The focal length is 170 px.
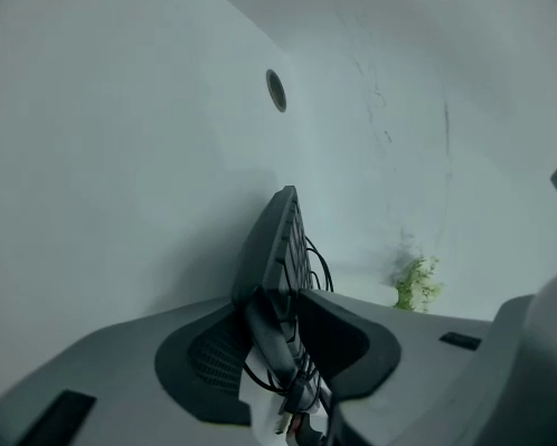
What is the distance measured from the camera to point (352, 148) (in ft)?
1.04

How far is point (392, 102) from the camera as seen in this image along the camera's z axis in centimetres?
24.1

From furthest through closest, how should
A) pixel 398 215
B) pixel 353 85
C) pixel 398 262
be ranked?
pixel 398 262
pixel 398 215
pixel 353 85

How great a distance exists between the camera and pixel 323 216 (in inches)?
16.59

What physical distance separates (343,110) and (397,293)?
0.47 meters

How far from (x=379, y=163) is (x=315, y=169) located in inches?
5.54

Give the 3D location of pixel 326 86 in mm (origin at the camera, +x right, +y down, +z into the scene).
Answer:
(96, -272, 269)

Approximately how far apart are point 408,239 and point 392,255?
0.06 meters

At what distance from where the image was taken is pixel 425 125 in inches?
9.35

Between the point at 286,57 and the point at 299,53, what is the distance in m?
0.03

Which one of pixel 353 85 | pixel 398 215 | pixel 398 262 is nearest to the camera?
pixel 353 85

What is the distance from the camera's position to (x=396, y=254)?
1.308 ft

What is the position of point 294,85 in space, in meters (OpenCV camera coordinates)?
(0.034, -0.289, 0.288)

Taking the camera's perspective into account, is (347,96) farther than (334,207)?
No

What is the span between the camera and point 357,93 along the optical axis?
0.26m

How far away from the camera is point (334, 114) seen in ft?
0.96

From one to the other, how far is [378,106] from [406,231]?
0.30 m

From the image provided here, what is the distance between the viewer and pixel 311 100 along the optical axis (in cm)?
29.2

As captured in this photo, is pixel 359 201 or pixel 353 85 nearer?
pixel 353 85

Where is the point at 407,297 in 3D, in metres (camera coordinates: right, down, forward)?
(0.322, 0.195, 0.350)

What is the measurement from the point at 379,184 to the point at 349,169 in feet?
0.25

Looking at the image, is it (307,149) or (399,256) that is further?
(399,256)

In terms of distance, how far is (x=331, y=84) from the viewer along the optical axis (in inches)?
10.37
